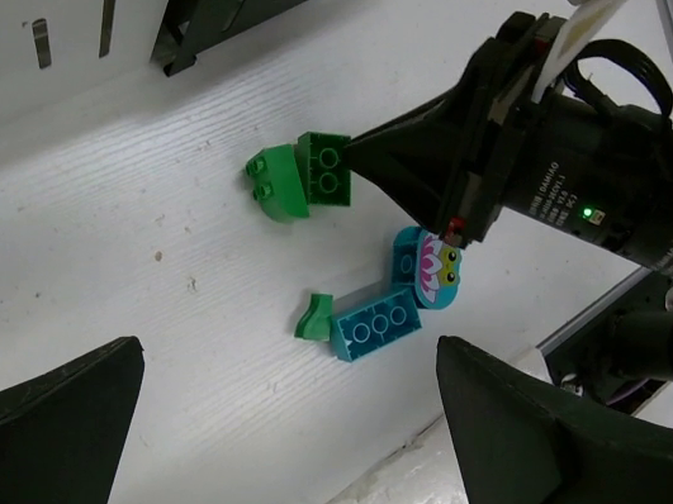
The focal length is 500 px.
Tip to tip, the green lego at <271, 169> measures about 0.05 metres.
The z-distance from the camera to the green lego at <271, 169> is 0.30 metres.
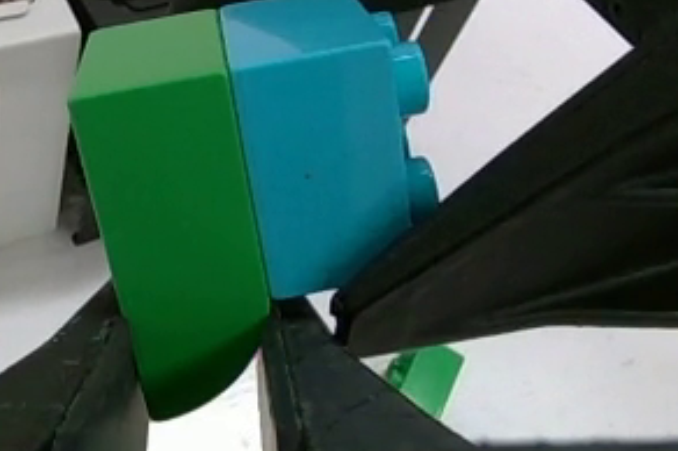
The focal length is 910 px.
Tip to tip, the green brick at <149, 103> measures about 0.05 metres.
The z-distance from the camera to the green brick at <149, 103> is 0.11 metres.
